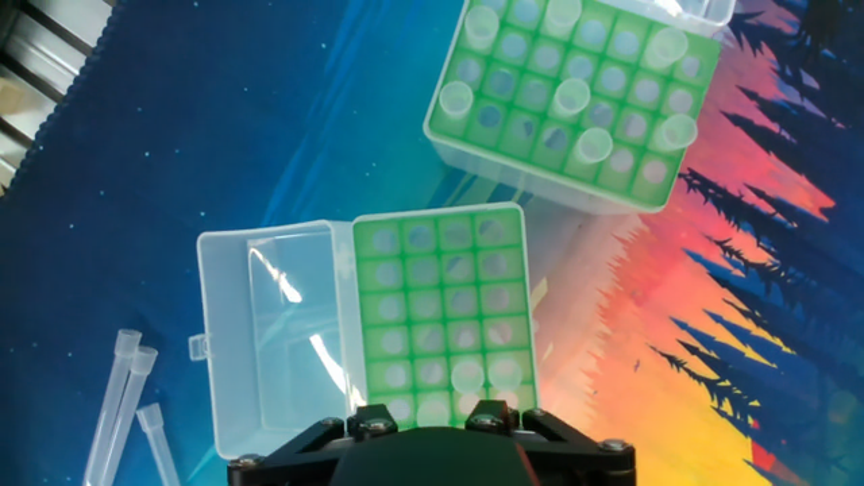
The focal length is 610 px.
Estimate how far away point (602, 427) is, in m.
0.433
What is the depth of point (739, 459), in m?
0.431
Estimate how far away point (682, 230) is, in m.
0.428
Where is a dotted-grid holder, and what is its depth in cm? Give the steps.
Position in the image: (442, 270)
Edge pixels: (363, 325), (528, 311)
Size in the image = √((528 − 363)² + (325 − 311)²) = 166 px
Real size ≈ 8.2 cm
Depth = focal length × real size / size in the image = 610 × 8.2 / 166 = 30.1 cm
